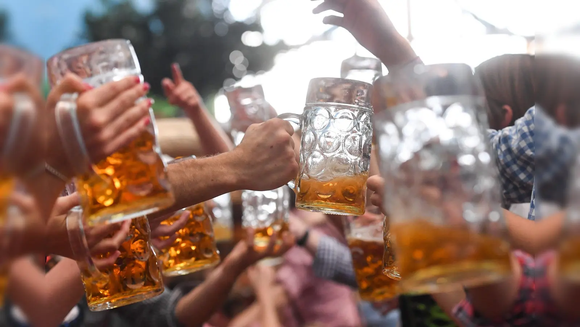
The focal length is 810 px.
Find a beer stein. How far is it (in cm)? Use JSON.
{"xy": [439, 179], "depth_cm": 70.7}
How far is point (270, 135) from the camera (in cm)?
95.9
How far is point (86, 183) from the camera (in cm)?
80.5
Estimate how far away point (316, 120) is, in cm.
95.5
